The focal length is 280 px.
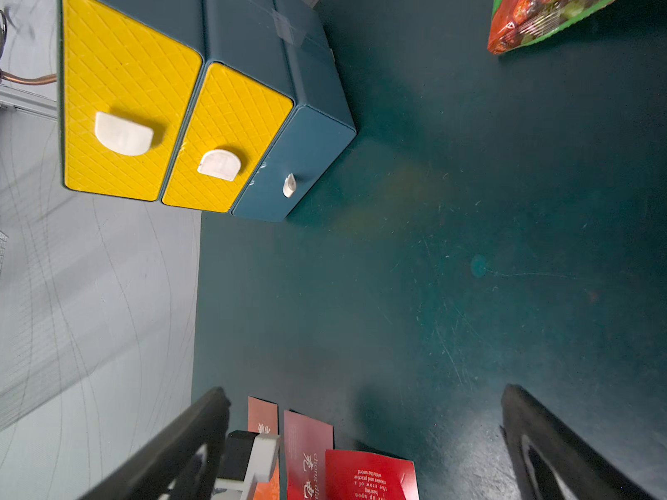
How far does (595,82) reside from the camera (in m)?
0.151

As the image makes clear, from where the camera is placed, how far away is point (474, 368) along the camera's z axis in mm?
193

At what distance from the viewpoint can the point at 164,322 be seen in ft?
2.478

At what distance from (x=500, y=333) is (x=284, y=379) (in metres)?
0.290

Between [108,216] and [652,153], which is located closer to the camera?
[652,153]

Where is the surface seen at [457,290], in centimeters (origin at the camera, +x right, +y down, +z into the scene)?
(9.5, 2.8, 20.6)

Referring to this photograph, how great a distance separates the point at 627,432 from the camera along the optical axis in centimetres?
13.2

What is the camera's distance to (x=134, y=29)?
0.179 meters

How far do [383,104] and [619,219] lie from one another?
0.710 ft

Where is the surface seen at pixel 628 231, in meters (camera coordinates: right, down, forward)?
(0.157, -0.009, 0.136)

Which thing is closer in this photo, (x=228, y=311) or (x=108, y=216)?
(x=228, y=311)

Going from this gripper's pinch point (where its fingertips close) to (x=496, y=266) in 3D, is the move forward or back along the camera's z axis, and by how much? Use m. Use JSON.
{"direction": "forward", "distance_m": 0.090}

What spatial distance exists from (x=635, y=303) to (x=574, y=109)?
0.359ft

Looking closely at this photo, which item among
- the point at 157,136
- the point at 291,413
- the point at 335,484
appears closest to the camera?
the point at 157,136

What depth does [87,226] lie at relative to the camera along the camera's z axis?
665mm

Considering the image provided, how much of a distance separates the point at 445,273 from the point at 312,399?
0.713 feet

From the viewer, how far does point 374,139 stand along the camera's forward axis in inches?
11.40

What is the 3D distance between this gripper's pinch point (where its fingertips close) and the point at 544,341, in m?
0.138

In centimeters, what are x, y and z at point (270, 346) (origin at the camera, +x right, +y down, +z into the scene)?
(-8.8, 13.0, 41.8)

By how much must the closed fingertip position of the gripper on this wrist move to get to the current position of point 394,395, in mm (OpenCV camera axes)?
(46, 69, 148)

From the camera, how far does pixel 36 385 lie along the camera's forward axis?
0.632 metres

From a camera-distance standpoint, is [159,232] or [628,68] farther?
[159,232]

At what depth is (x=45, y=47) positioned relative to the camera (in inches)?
17.39

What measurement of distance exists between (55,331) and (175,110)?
679 millimetres

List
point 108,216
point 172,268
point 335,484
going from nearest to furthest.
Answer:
1. point 335,484
2. point 108,216
3. point 172,268

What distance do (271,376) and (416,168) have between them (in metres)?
0.330

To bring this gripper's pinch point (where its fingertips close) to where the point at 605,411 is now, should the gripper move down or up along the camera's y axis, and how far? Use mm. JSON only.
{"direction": "down", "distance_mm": 31}
